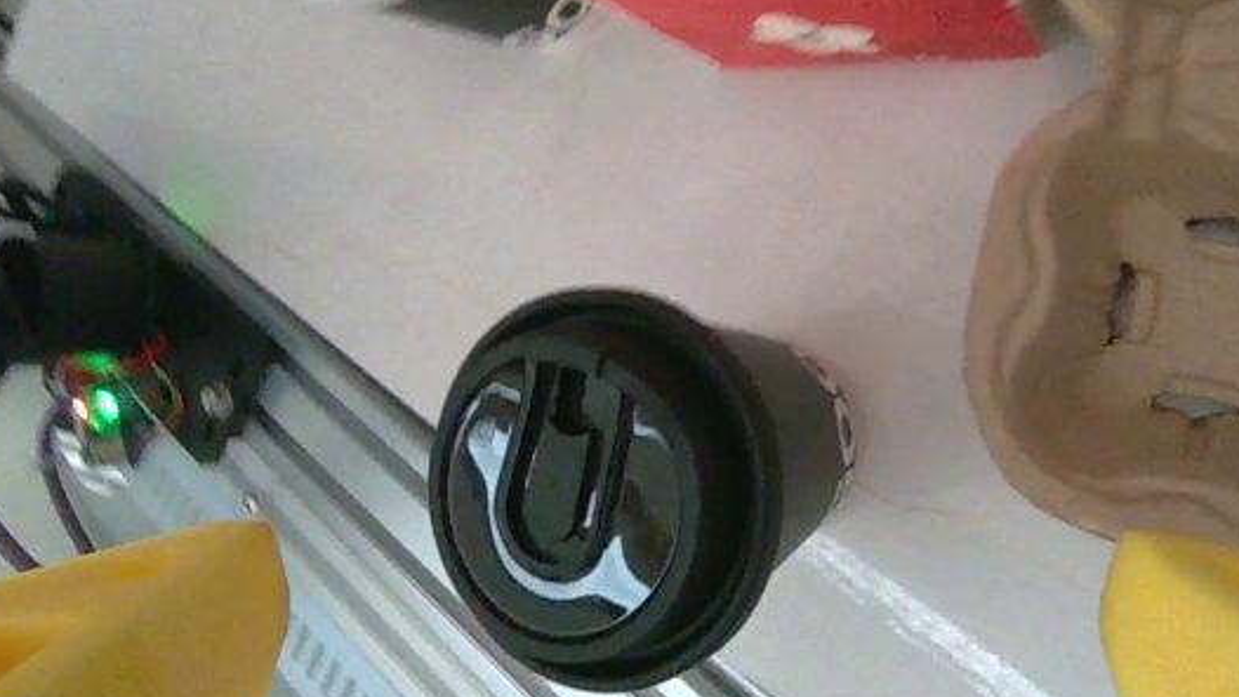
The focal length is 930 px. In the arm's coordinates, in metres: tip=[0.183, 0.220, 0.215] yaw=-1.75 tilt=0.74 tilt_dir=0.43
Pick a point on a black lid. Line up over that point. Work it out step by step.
Black lid: at (604, 530)
Going straight down, the gripper lands at: (966, 443)
Offset right in the picture ~ -0.062 m
Offset up in the picture ~ -0.016 m
Picture right, in the arm's axes = (cos(yaw), sin(yaw)) = (cos(-1.75), sin(-1.75)) = (-0.178, -0.984)
Picture up, in the arm's axes = (-sin(yaw), cos(yaw)) = (0.984, -0.178)
Move = offset right * picture right + offset up * picture up = -0.062 * (-0.178, -0.984) + (-0.016) * (0.984, -0.178) = (-0.005, 0.064) m
New position = tip + move = (0.183, 0.220) + (-0.005, 0.064) = (0.178, 0.284) m
Distance to move = sqrt((-0.005)**2 + 0.064**2) = 0.064 m
Lined up to begin with (within 0.02 m)? 0.064 >= 0.02, so no
